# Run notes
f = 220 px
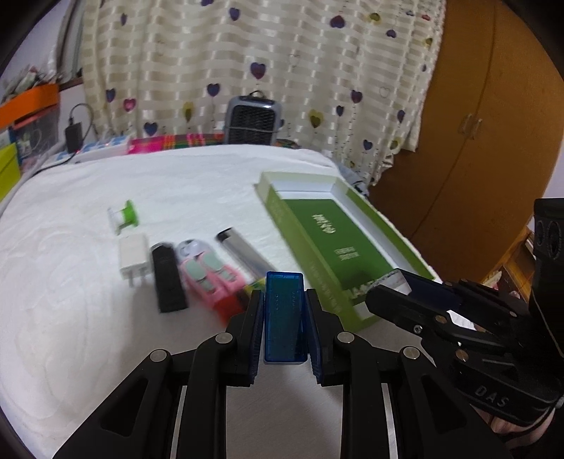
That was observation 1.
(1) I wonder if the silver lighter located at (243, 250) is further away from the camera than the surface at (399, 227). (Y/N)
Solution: N
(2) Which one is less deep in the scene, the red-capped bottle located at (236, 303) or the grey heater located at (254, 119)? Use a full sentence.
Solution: Of the red-capped bottle located at (236, 303) and the grey heater located at (254, 119), nearest the camera position is the red-capped bottle.
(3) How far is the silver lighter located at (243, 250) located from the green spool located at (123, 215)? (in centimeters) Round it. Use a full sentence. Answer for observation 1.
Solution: The green spool located at (123, 215) lies at a distance from the silver lighter located at (243, 250) of about 15 cm.
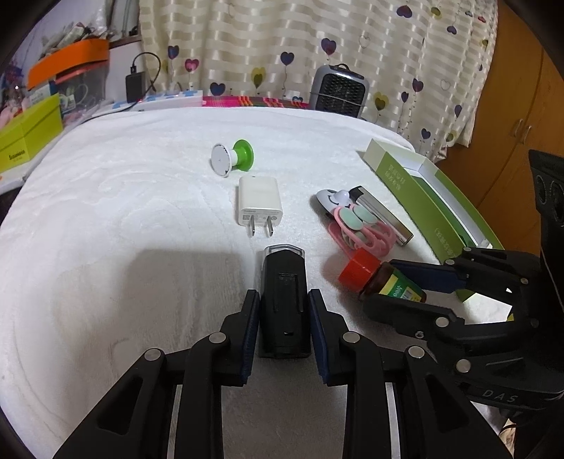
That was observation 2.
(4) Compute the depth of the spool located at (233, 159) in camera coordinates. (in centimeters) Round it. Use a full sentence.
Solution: The spool located at (233, 159) is at a depth of 19 cm.
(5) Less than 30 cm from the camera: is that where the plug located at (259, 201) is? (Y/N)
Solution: Y
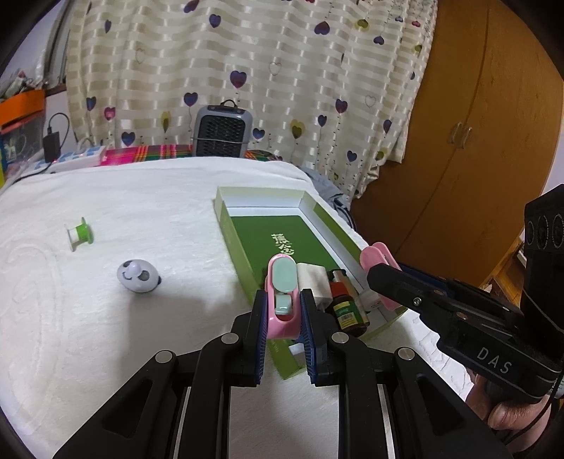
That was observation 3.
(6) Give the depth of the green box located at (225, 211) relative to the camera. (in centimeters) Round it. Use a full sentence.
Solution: Relative to the camera, the green box located at (225, 211) sits at a depth of 24 cm.
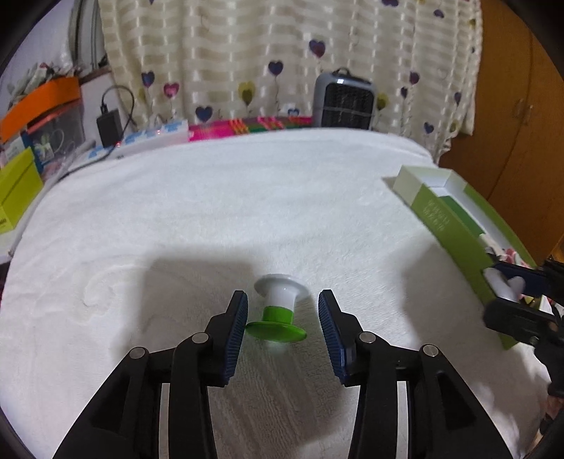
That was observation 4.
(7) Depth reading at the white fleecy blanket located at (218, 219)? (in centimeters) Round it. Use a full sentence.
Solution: In camera coordinates, the white fleecy blanket located at (218, 219) has a depth of 18 cm.
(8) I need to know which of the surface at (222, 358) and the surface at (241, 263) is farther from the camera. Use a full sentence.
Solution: Of the surface at (222, 358) and the surface at (241, 263), the more distant from the viewpoint is the surface at (241, 263).
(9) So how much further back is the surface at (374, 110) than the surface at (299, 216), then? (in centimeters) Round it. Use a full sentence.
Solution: Relative to the surface at (299, 216), the surface at (374, 110) is further back by 13 cm.
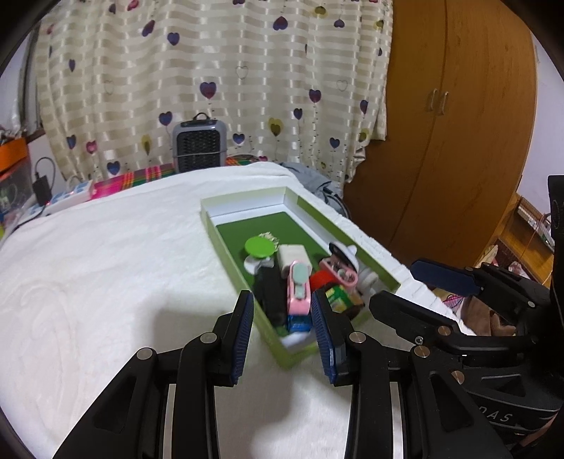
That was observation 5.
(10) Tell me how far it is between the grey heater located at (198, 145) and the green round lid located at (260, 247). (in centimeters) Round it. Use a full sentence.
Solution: The grey heater located at (198, 145) and the green round lid located at (260, 247) are 30 cm apart.
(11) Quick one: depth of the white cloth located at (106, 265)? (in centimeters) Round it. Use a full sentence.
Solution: Seen from the camera, the white cloth located at (106, 265) lies at a depth of 22 cm.
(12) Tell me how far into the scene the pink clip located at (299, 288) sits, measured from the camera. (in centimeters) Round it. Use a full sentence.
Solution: The pink clip located at (299, 288) is at a depth of 19 cm.
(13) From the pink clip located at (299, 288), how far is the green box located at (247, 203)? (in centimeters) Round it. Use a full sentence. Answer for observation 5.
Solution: Taking depth into account, the pink clip located at (299, 288) and the green box located at (247, 203) are 19 cm apart.
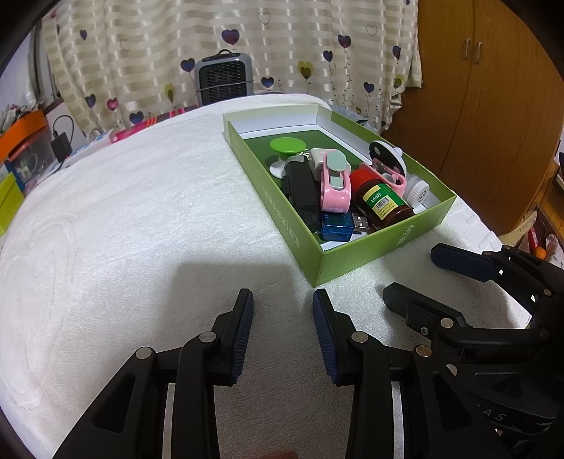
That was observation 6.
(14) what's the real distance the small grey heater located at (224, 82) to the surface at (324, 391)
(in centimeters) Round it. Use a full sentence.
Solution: The distance of the small grey heater located at (224, 82) from the surface at (324, 391) is about 48 cm.
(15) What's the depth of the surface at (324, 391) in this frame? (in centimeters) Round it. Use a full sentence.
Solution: Seen from the camera, the surface at (324, 391) lies at a depth of 9 cm.
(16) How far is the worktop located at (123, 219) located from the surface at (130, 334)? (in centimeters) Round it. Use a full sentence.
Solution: From the worktop located at (123, 219) to the surface at (130, 334) it is 12 cm.
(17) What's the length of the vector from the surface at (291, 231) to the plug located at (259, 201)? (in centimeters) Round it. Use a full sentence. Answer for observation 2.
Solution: The real-world distance between the surface at (291, 231) and the plug located at (259, 201) is approximately 3 cm.
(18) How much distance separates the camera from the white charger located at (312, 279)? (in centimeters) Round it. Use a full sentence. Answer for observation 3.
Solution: The estimated depth of the white charger located at (312, 279) from the camera is 20 cm.
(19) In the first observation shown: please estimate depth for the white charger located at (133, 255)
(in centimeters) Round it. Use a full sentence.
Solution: From the lens, the white charger located at (133, 255) is about 17 cm away.
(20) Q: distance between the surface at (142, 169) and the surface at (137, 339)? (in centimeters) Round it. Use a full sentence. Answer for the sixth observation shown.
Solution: The surface at (142, 169) and the surface at (137, 339) are 22 cm apart.
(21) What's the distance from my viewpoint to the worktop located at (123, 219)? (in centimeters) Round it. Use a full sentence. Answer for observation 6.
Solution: From the look of it, the worktop located at (123, 219) is 17 cm from the camera.
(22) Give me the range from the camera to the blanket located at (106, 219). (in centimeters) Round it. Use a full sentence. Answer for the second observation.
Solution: The z-distance from the camera to the blanket located at (106, 219) is 14 cm.
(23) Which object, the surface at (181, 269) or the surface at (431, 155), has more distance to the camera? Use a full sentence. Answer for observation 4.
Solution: When the surface at (181, 269) and the surface at (431, 155) are compared by camera distance, the farther is the surface at (431, 155).
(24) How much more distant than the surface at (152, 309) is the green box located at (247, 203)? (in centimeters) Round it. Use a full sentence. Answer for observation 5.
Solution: How much farther the green box located at (247, 203) is than the surface at (152, 309) from the camera: 15 cm.
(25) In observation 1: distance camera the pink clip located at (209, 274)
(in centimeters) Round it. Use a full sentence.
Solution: The pink clip located at (209, 274) is at a depth of 18 cm.
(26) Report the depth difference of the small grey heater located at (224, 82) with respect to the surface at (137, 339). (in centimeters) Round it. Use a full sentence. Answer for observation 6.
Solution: The distance from the camera to the small grey heater located at (224, 82) exceeds that to the surface at (137, 339) by 23 cm.
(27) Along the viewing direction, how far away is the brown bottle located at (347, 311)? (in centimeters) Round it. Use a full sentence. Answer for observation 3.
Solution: The brown bottle located at (347, 311) has a depth from the camera of 18 cm.
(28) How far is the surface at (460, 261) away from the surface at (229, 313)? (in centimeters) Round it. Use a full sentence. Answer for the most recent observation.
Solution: The segment joining the surface at (460, 261) and the surface at (229, 313) has a length of 16 cm.
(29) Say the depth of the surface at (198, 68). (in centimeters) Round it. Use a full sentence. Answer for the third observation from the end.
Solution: The distance between the lens and the surface at (198, 68) is 38 cm.
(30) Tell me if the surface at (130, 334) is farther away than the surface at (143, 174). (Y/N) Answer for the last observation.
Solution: N
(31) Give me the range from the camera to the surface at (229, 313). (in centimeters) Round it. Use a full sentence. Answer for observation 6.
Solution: The surface at (229, 313) lies at roughly 10 cm from the camera.
